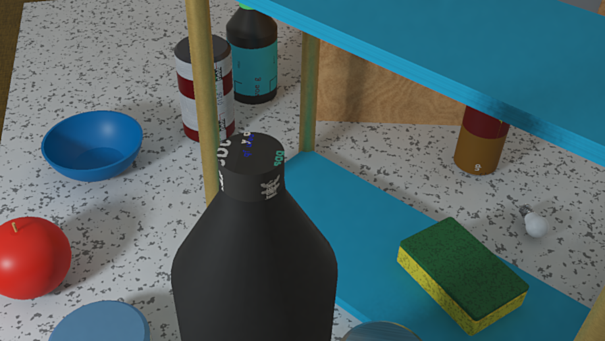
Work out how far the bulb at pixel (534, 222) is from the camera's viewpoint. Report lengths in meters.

0.652 m

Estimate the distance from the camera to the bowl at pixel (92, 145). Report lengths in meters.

0.749 m

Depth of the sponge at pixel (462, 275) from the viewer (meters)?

0.570 m

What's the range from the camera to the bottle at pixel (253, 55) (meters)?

0.784 m

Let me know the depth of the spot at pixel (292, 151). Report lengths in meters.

0.762 m

